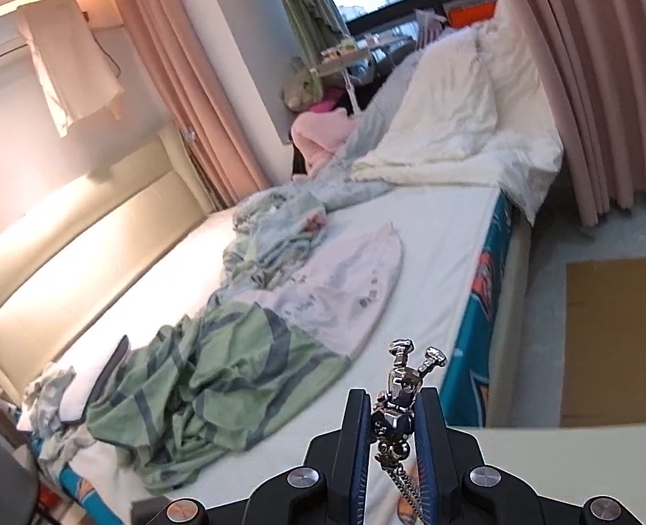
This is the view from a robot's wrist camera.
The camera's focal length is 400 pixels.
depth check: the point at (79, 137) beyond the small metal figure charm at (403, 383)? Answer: yep
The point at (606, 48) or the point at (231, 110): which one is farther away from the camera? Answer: point at (231, 110)
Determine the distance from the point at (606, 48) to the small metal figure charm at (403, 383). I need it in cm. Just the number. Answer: 156.5
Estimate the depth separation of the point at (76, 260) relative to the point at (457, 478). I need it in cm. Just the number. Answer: 179.4
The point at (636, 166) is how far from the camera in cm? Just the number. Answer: 120.3
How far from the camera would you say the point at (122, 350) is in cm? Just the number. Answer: 117.4
